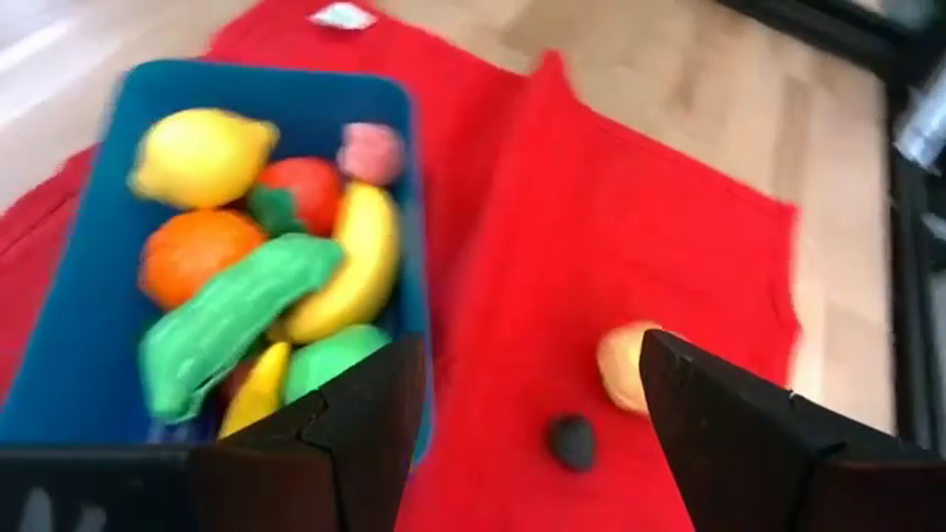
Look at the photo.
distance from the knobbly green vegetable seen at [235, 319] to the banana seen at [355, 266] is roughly 5.6 centimetres
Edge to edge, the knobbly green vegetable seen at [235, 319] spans 2.8 centimetres.
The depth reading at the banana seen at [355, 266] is 21.8 centimetres.
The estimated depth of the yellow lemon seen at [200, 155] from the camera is 20.5 centimetres.
